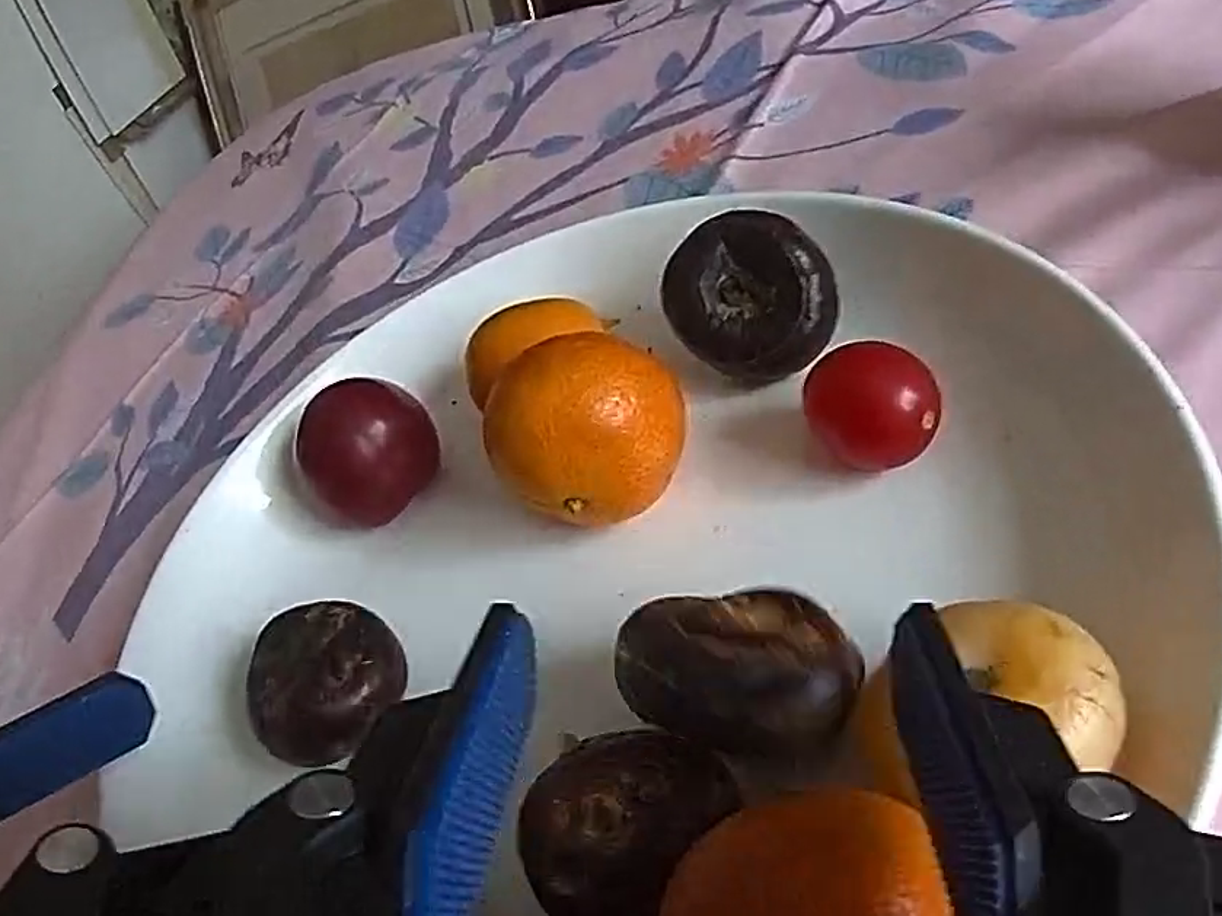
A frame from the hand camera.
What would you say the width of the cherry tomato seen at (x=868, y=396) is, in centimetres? 3.0 centimetres.
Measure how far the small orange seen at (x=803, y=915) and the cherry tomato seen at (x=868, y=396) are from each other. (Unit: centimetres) 11.5 centimetres.
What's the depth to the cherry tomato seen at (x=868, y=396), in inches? 7.5 inches.
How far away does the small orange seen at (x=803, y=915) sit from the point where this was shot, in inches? 4.0 inches.
